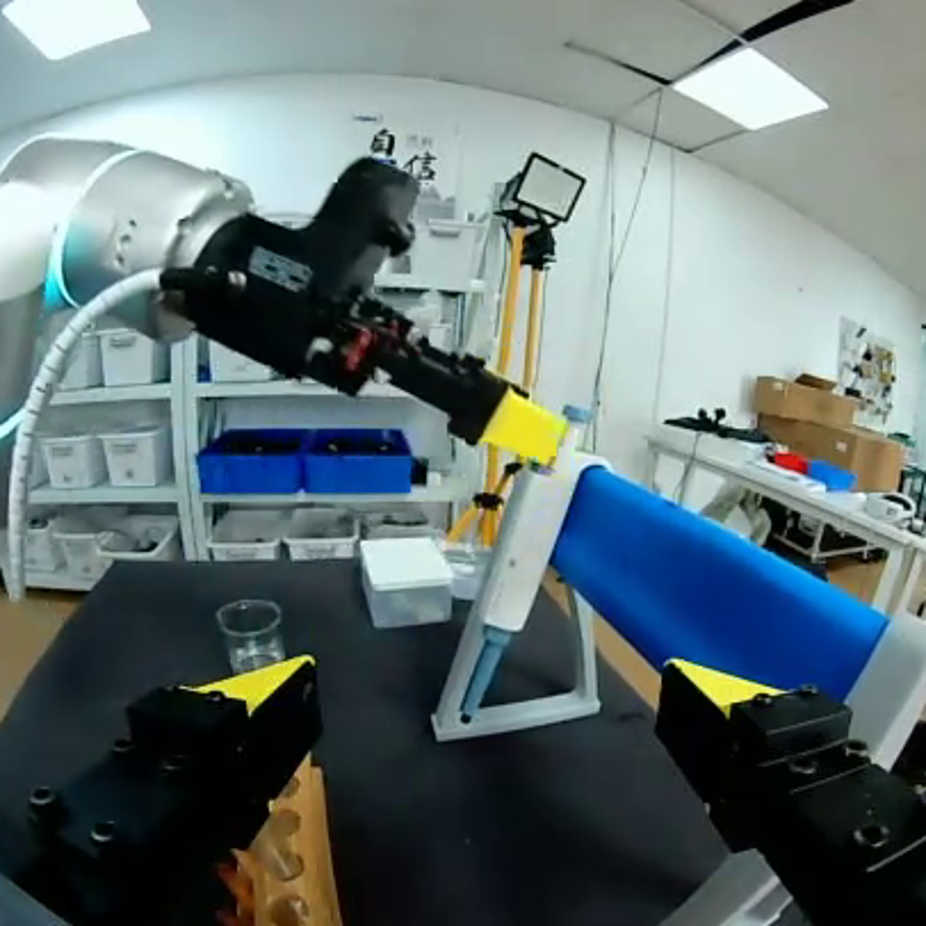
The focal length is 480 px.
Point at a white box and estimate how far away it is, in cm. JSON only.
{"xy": [404, 569], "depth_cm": 59.3}
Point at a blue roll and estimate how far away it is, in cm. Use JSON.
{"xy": [683, 589], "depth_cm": 19.5}
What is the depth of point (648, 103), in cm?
184.8
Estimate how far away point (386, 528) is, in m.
2.123
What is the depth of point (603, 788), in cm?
34.7
